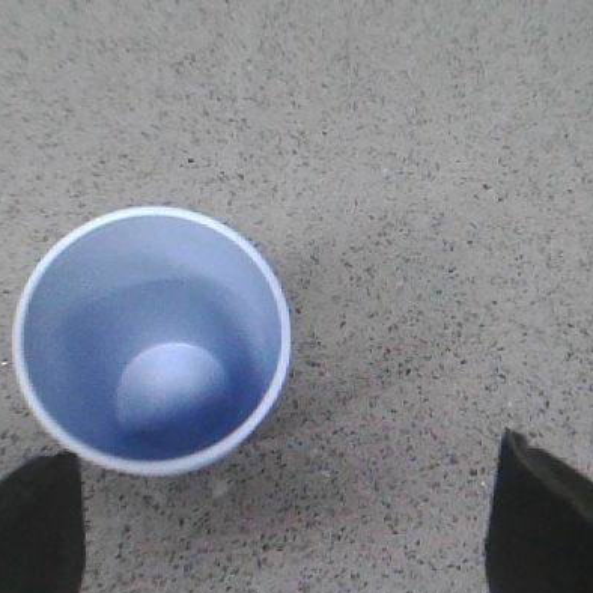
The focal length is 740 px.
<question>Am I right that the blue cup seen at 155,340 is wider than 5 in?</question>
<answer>No</answer>
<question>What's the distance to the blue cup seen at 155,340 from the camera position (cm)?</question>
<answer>31.1 cm</answer>
